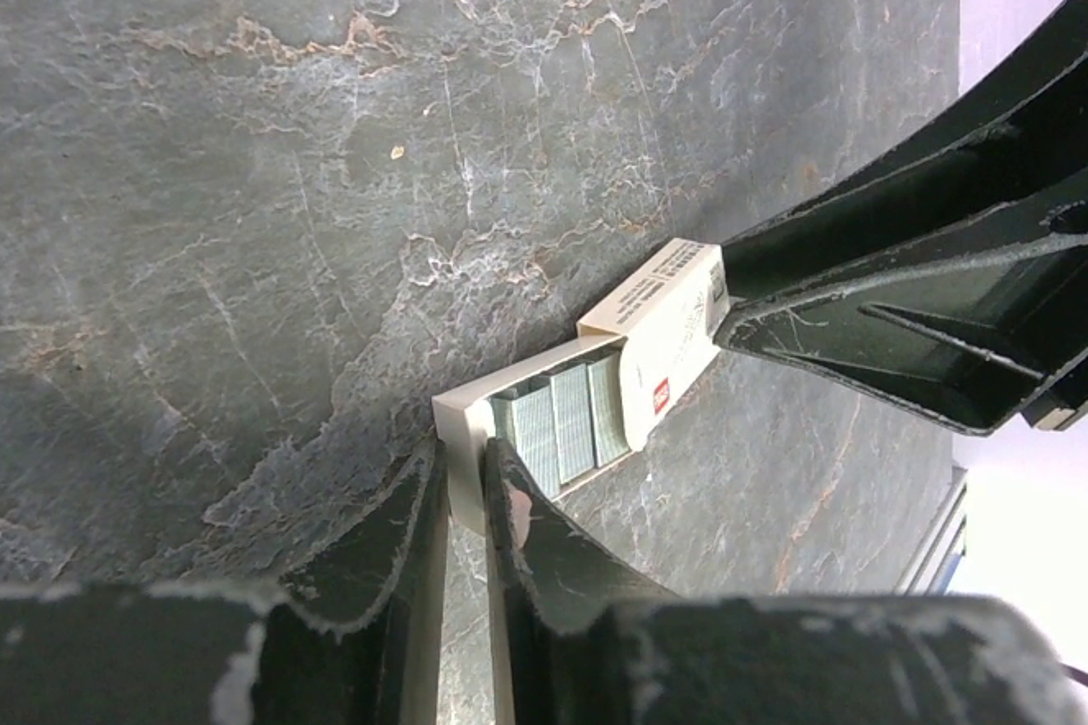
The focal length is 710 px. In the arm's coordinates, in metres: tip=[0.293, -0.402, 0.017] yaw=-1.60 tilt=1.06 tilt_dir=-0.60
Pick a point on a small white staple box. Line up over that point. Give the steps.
Small white staple box: pixel (657, 317)
Spot straight below the gripper: (438, 452)
Offset right in the picture: about 0.057 m
Offset up in the picture: about 0.029 m
Picture right, in the arm's axes = (cos(yaw), sin(yaw)) = (cos(-1.60), sin(-1.60)) = (-0.029, -1.000)
Picture up, in the arm's axes = (-sin(yaw), cos(yaw)) = (1.000, -0.029)
Move = offset right * picture right + offset up * picture up = 0.057 * (-0.029, -1.000) + 0.029 * (1.000, -0.029) = (0.027, -0.058) m
New position = tip + move = (0.293, -0.402) + (0.027, -0.058) = (0.320, -0.460) m
Distance to move = sqrt(0.027^2 + (-0.058)^2) = 0.064 m
Lined up already (within 0.02 m)? 0.064 >= 0.02, so no
